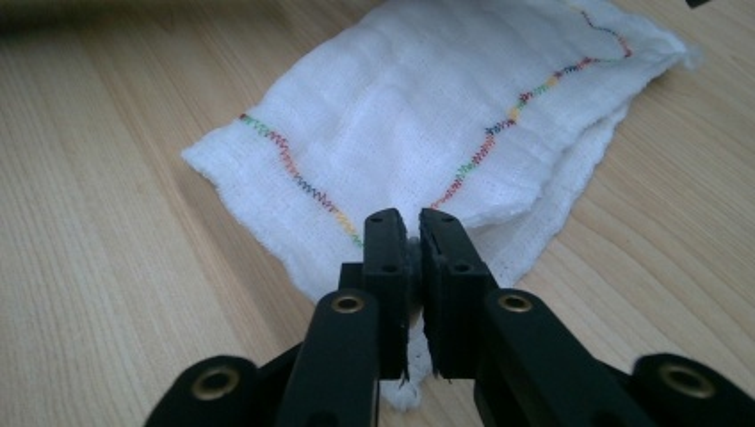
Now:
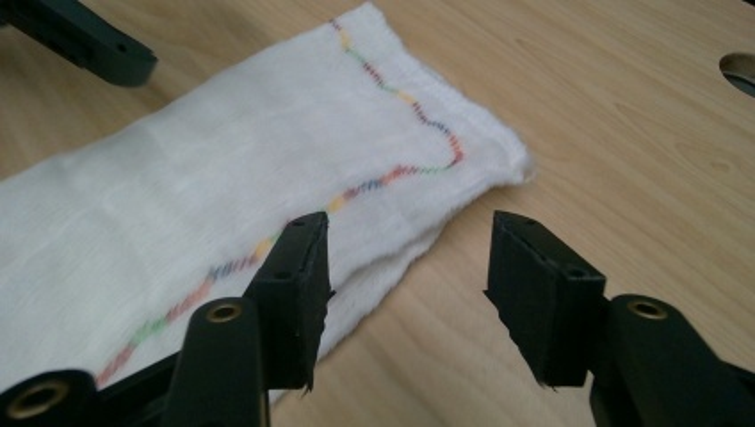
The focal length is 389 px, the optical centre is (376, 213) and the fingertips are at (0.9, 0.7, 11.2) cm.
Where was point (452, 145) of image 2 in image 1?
[621, 44]
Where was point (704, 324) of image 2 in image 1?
out of view
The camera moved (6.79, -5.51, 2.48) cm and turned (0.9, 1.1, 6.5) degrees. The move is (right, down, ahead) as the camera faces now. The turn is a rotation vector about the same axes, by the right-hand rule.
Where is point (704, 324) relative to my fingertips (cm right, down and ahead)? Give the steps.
Match in image 1: out of view, so can't triangulate
Depth by eye ≈ 16.1 cm
Right of the camera ≈ 13.7 cm
Down from the camera ≈ 4.7 cm
From the fingertips = (right, down, depth) - fingertips = (13.7, 4.7, 16.1) - (0.9, 0.7, 11.2) = (12.8, 4.0, 4.9) cm
Is that point where the fingertips would close? no
